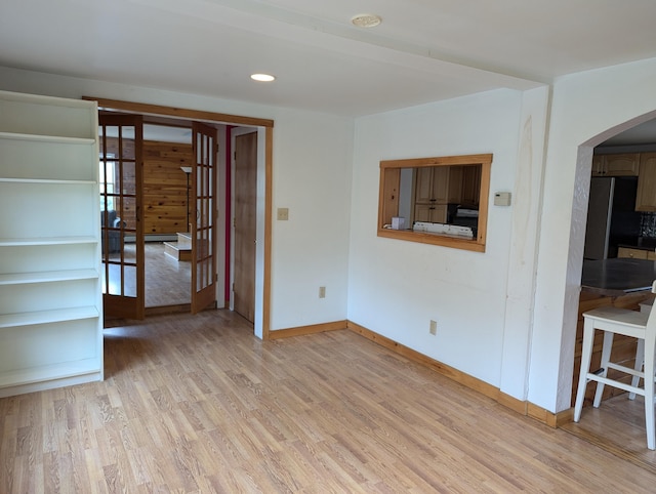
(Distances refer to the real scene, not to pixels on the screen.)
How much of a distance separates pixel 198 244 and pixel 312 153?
159 cm

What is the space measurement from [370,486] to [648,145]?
561cm

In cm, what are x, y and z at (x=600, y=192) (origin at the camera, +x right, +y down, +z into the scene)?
(335, -67, 552)

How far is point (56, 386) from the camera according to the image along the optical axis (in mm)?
3131

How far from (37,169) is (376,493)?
299 cm

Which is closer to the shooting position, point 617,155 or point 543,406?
point 543,406

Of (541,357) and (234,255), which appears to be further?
(234,255)

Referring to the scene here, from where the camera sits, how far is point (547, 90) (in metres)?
2.75

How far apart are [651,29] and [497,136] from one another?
1.26 metres

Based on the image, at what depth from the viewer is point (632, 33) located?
1954 mm

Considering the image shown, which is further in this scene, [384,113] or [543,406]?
[384,113]

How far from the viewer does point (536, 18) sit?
1833 millimetres

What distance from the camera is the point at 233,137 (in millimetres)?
5105

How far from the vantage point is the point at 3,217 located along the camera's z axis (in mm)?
3020

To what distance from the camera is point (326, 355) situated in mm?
3975

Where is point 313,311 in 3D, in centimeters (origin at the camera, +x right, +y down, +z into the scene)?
(-15, 65, 455)

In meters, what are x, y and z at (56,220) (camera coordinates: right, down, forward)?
(-1.93, -0.19, 3.19)

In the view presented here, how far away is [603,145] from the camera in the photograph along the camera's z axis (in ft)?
19.4

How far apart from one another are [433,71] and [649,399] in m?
2.22

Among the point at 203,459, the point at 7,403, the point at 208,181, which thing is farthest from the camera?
the point at 208,181

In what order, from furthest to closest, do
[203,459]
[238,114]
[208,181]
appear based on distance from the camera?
[208,181], [238,114], [203,459]

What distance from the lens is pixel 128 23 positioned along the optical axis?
206cm

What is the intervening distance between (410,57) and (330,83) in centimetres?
98
